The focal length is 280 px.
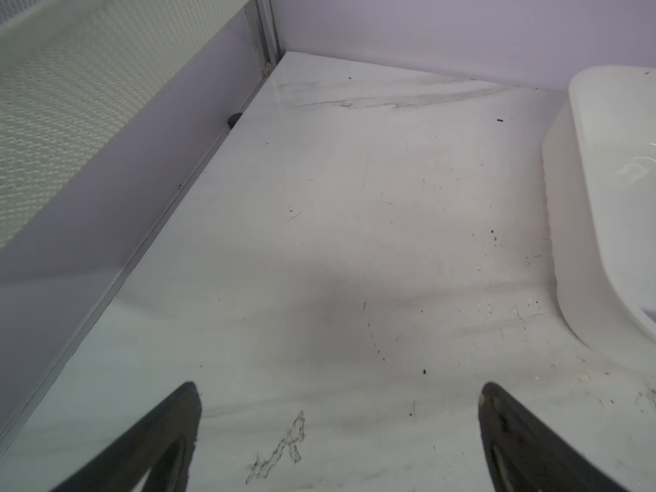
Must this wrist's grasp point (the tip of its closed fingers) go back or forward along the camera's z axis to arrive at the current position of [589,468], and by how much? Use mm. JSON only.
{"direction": "back", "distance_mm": 36}

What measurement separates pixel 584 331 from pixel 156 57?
0.299 meters

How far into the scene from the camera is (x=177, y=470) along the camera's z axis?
0.282 feet

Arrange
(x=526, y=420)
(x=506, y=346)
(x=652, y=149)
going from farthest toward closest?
(x=652, y=149) > (x=506, y=346) > (x=526, y=420)

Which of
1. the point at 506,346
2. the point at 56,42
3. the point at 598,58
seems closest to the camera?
the point at 56,42

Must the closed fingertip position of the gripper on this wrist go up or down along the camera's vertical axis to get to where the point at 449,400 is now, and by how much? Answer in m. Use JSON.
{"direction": "down", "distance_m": 0.049}

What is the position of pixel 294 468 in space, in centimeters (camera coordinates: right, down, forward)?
(-2.1, 13.2, 17.9)

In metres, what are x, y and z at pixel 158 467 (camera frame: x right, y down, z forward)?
(-0.047, 0.058, 0.081)

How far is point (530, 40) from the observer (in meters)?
0.315

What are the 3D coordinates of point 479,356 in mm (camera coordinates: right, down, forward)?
(110, 74, 196)

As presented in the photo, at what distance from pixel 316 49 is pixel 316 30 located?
0.025m

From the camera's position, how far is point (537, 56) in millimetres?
324

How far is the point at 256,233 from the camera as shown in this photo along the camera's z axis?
26.5cm

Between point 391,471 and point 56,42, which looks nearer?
point 56,42

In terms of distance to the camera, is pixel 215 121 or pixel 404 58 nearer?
pixel 215 121

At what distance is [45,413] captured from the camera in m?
0.211

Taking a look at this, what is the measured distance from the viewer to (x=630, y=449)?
0.534 feet

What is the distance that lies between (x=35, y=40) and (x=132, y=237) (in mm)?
214

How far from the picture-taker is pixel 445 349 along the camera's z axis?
0.200 m

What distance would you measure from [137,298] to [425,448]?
24.9 cm

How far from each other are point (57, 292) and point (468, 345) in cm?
33.3

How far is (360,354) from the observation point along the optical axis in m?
0.206

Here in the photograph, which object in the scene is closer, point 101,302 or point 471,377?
point 471,377

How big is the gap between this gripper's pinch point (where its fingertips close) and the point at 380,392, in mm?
113

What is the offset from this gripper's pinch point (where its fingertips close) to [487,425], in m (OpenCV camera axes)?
(0.048, 0.005, -0.007)

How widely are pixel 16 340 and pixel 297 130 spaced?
0.298m

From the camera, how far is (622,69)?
22.8cm
